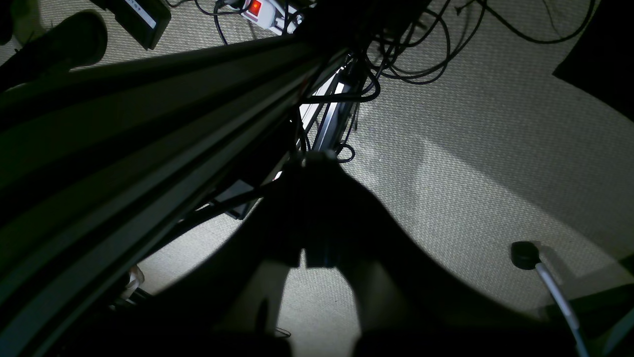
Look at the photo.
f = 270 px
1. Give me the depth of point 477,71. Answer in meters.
roughly 0.483 m
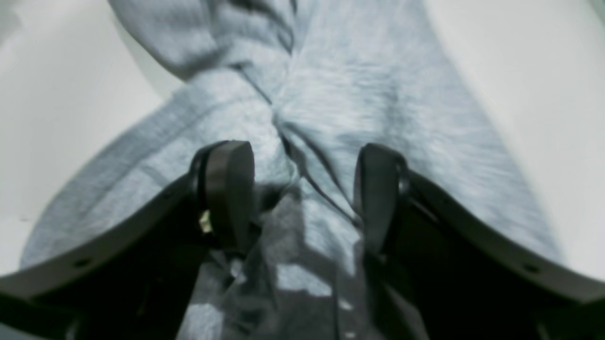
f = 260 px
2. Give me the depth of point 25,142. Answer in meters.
roughly 0.155 m
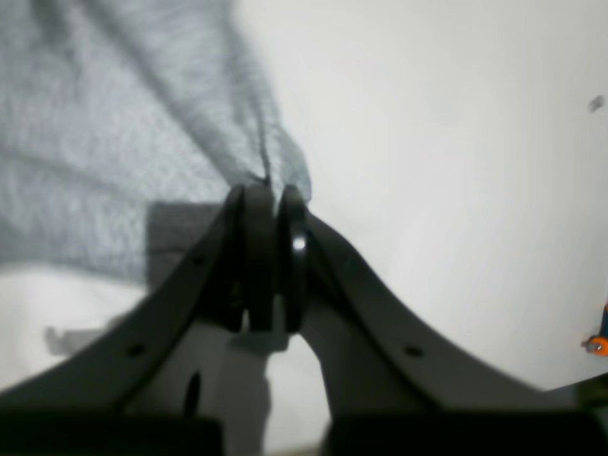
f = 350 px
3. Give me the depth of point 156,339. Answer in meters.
roughly 0.058 m
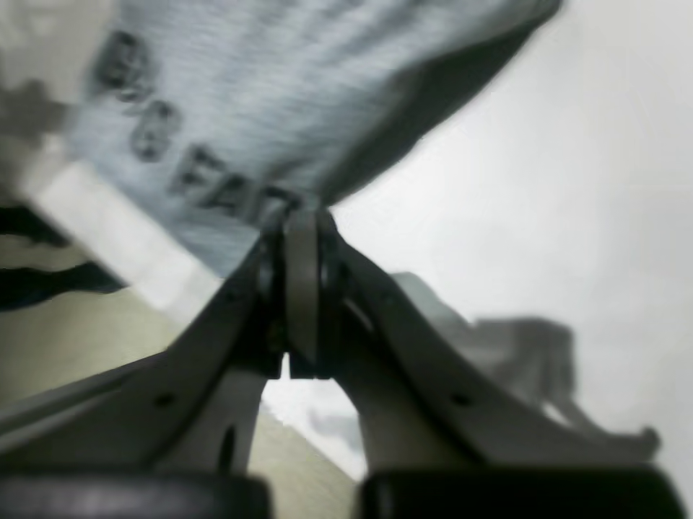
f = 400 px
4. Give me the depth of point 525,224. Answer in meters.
roughly 0.184 m
